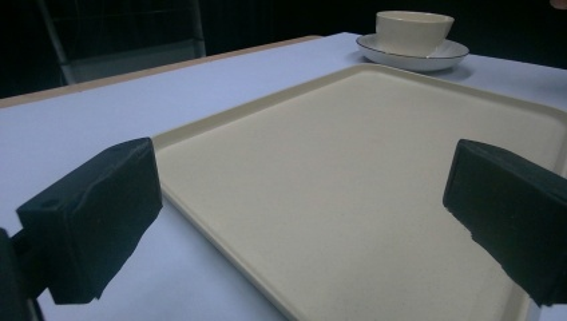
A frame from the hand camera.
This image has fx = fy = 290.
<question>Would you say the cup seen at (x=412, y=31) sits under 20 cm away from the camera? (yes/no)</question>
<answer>No.</answer>
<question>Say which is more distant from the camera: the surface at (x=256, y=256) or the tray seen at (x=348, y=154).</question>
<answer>The tray seen at (x=348, y=154).</answer>
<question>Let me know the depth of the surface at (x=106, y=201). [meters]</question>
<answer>0.061 m.</answer>
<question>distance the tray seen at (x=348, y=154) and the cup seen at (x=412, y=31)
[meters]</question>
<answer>0.316 m.</answer>
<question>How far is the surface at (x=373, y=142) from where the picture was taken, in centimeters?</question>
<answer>28.0 cm.</answer>
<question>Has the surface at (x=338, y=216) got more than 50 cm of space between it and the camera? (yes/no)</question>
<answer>No.</answer>
